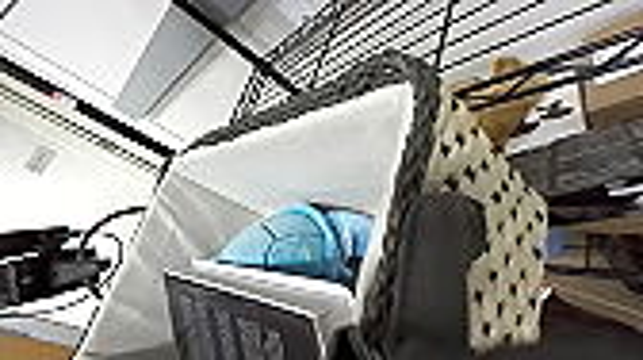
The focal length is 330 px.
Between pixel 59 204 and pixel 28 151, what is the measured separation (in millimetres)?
420

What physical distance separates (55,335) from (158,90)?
1.140 meters

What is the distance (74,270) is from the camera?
410 millimetres

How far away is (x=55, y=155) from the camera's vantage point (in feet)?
7.876

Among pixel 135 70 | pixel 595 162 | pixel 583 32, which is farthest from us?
pixel 135 70

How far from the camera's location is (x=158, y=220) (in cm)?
40.6

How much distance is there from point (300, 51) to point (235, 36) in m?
0.181

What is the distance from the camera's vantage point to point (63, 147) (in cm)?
242.4

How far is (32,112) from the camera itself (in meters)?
2.288

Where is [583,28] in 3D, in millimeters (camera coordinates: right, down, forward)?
(449, -255, 548)

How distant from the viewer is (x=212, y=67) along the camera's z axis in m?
1.023

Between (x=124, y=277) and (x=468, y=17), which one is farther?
(x=468, y=17)

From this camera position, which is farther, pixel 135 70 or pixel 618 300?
pixel 135 70

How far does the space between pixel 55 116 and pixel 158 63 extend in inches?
74.51

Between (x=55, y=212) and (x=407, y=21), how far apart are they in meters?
2.742

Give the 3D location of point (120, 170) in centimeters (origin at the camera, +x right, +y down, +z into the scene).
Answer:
(-150.0, -9.8, 260.8)

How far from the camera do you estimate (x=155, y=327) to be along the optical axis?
0.408m

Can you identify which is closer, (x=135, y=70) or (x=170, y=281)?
(x=170, y=281)

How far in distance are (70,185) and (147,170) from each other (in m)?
0.524

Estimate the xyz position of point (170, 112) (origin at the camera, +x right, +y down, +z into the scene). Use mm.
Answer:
(-591, -292, 1391)

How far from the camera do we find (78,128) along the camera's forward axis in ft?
7.933

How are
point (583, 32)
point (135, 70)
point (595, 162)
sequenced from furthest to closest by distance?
point (135, 70) > point (583, 32) > point (595, 162)

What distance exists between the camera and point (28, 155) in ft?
7.649
